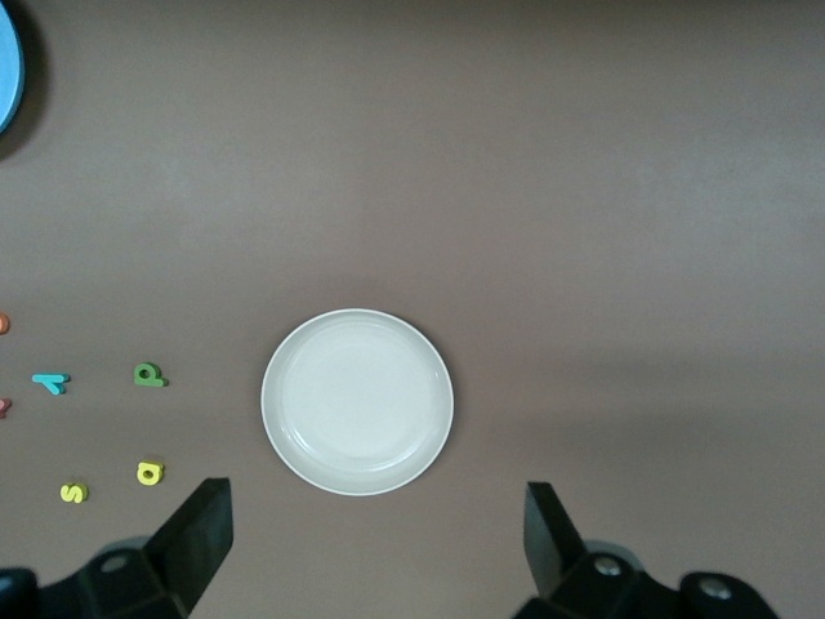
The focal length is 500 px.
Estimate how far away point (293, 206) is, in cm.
51.8
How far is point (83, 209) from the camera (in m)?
0.525
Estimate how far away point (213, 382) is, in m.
0.542
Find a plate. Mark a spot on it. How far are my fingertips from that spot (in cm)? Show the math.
Where the fingertips would meet: at (382, 493), depth ≈ 16.4 cm
Plate: at (356, 393), depth ≈ 53.2 cm
Ahead = object depth − fingertip depth = 53.2 − 16.4 = 36.8 cm
Right of the fingertips ≈ -5.2 cm
Down from the fingertips ≈ 2.8 cm
Distance = √(ahead² + right² + down²) = √(36.8² + (-5.2)² + 2.8²) = 37.3 cm
